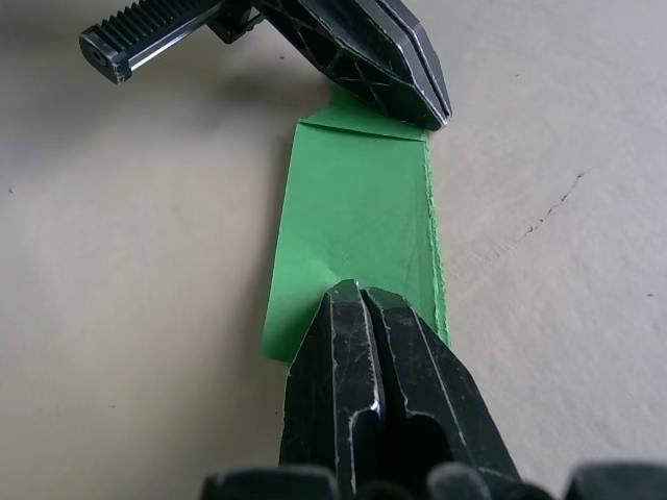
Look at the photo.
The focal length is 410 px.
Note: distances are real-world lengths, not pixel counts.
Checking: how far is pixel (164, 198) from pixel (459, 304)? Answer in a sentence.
The segment joining pixel (164, 198) and pixel (459, 304) has a length of 9.4 centimeters.
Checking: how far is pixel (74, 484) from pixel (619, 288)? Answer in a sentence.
The segment joining pixel (74, 484) and pixel (619, 288) has a length of 14.4 centimeters.
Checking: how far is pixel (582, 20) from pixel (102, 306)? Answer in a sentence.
The segment joining pixel (582, 20) and pixel (102, 306) has a length of 20.7 centimeters.
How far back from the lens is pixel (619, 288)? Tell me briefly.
Pixel (619, 288) appears at a camera distance of 11.0 centimeters.
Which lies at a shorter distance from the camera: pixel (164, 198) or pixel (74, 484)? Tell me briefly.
Depth-wise, of pixel (164, 198) and pixel (74, 484), the nearer is pixel (74, 484).
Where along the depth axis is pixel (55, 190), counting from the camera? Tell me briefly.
The camera is separated from pixel (55, 190) by 13.1 centimeters.
